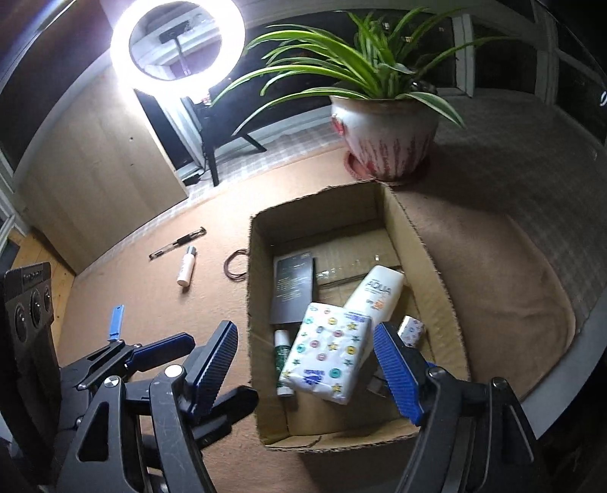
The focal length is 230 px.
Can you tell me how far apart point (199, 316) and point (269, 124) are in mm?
524

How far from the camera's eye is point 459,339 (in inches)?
5.74

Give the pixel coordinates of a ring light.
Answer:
(176, 38)

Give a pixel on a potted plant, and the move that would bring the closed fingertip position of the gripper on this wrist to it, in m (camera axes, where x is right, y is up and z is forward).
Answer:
[383, 140], offset (0.100, 0.192, 0.131)

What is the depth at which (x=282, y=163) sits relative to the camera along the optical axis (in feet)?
1.521

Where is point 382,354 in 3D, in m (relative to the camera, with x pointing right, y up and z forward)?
(0.036, -0.043, 0.098)

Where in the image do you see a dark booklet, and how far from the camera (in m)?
(294, 288), 0.260 m

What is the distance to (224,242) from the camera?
0.368 m

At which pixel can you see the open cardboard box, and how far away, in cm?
(425, 266), 20.0 cm

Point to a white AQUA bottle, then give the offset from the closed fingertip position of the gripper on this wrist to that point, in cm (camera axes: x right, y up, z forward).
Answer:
(376,296), offset (6.9, 0.3, 9.2)

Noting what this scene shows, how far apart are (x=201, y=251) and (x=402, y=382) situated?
1.226 feet

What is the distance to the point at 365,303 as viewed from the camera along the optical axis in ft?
0.718

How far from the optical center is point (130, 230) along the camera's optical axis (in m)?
0.505

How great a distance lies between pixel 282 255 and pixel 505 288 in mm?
295

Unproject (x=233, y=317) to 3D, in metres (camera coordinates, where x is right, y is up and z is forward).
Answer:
(-0.091, -0.072, 0.286)

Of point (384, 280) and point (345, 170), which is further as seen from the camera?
point (345, 170)

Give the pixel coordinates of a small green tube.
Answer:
(282,357)

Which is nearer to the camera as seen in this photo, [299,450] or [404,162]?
[299,450]

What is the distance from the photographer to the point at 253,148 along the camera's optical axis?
0.548 m

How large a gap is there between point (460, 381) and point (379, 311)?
14.8 cm

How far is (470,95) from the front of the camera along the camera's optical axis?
1.656ft

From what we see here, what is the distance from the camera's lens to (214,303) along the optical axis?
306mm

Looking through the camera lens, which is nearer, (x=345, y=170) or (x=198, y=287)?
(x=198, y=287)
